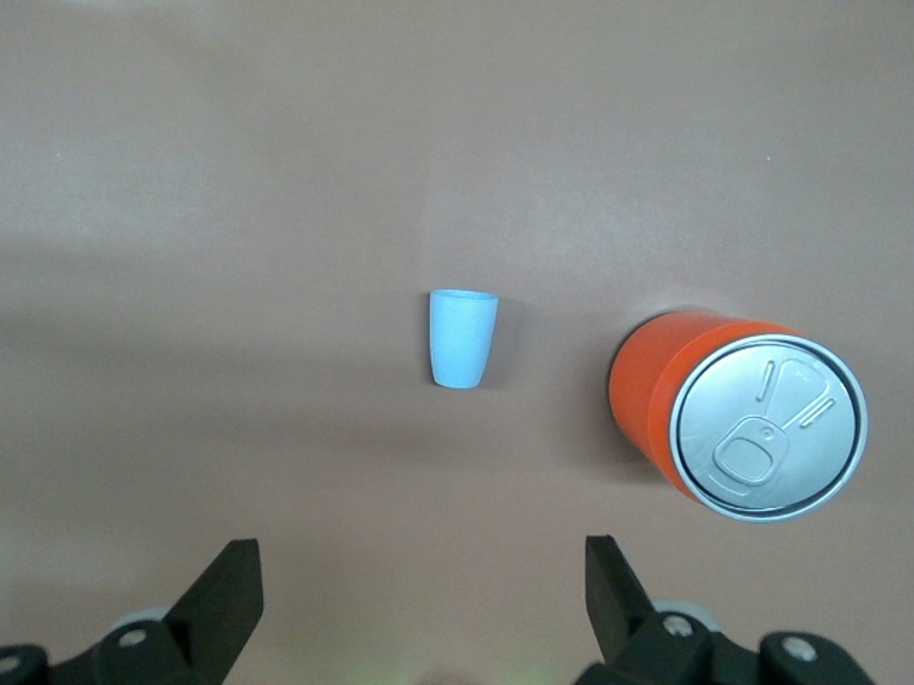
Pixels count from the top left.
Is the tool tip left of the grey pull-tab lid @ x=743, y=414?
yes
How much reach is still needed along the approach axis to get level with the grey pull-tab lid @ x=743, y=414?
297 mm
